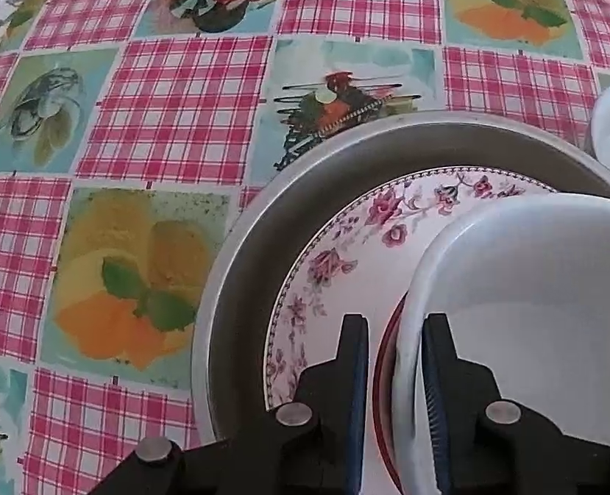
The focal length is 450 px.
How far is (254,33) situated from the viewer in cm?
31.1

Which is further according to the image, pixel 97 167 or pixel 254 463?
pixel 97 167

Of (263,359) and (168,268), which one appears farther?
(168,268)

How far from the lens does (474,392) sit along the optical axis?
0.270ft

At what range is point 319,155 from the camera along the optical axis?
7.79 inches

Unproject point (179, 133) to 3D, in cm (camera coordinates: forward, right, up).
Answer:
(28.5, -8.5, 7.3)

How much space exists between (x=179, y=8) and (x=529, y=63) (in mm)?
283

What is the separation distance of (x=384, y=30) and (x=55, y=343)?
310mm

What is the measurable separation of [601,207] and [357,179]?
0.107 metres

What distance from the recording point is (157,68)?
30.8cm

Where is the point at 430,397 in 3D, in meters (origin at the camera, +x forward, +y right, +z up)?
(0.087, 0.025, -0.031)

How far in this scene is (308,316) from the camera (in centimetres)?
18.9

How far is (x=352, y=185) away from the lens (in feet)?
0.639

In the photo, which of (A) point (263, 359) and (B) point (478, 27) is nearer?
(A) point (263, 359)

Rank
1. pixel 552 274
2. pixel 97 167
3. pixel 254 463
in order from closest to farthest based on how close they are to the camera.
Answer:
pixel 254 463 → pixel 552 274 → pixel 97 167

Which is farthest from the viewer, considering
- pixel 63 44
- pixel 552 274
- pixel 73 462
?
pixel 63 44

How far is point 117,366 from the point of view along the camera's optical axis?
23.7cm

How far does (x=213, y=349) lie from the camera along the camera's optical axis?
173 mm

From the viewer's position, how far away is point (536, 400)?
14.0 cm

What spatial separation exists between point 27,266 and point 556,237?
0.983ft

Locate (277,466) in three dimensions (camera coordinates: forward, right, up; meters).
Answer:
(0.069, -0.006, -0.036)

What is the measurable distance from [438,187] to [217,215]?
13.1 centimetres

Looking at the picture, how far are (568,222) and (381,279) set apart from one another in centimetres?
9.5
